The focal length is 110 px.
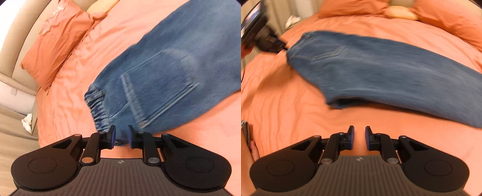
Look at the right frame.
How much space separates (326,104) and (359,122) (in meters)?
0.071

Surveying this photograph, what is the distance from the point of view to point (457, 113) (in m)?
0.144

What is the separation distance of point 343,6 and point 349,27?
0.467 meters

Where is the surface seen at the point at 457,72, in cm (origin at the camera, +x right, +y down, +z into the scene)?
(23.6, -7.2, 19.9)

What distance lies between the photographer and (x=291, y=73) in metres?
0.270

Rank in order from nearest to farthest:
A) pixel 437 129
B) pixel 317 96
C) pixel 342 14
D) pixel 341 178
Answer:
pixel 341 178
pixel 437 129
pixel 317 96
pixel 342 14

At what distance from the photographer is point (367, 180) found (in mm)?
42

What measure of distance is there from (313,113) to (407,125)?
0.524ft

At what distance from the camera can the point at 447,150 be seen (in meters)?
0.124

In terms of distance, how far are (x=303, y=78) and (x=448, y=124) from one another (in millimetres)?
324

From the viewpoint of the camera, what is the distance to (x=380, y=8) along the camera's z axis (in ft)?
1.732

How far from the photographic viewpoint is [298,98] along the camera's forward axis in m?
0.213

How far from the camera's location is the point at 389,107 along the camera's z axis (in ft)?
0.586

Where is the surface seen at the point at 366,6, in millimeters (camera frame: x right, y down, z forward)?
(26, -631, 551)

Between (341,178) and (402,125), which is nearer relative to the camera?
(341,178)

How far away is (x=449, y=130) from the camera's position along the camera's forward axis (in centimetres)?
14.1

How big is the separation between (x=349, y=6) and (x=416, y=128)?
2.826ft

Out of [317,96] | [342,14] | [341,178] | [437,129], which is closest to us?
[341,178]

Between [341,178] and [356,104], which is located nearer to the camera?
[341,178]

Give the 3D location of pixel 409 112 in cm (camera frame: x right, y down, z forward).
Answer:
(7.4, 1.8, 16.8)

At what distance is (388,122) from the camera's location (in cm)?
16.0
